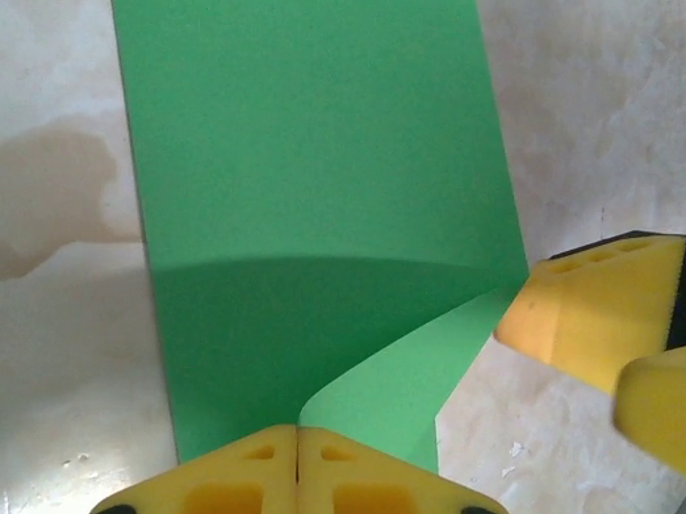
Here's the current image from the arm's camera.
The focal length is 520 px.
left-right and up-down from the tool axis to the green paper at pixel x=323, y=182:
0.3 inches to the right, then 1.2 inches up
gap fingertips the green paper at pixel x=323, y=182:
3.0 inches
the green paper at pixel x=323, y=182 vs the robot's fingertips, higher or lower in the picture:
higher
